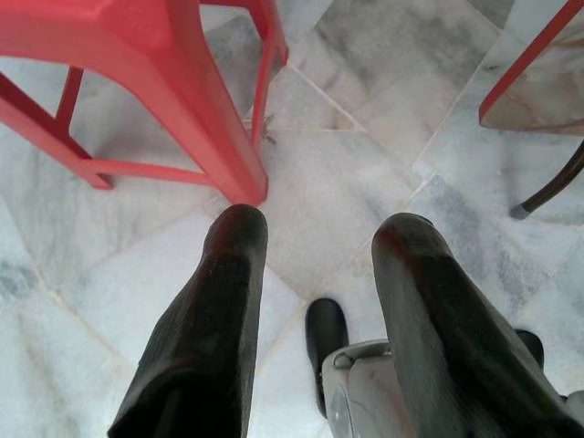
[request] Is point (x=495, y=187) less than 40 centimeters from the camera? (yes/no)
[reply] No
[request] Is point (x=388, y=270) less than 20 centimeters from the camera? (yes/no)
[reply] Yes
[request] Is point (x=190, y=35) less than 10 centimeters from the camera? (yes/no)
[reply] No
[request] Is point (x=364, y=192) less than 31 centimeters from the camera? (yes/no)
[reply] No
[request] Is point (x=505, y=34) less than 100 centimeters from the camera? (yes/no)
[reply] Yes
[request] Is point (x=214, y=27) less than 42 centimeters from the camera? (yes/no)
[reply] No
